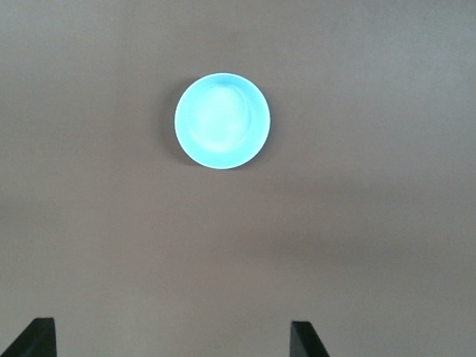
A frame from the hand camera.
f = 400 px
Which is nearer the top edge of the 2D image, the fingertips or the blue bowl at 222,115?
the blue bowl at 222,115
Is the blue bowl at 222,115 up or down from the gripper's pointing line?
up
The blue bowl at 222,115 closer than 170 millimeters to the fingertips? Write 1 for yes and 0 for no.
0
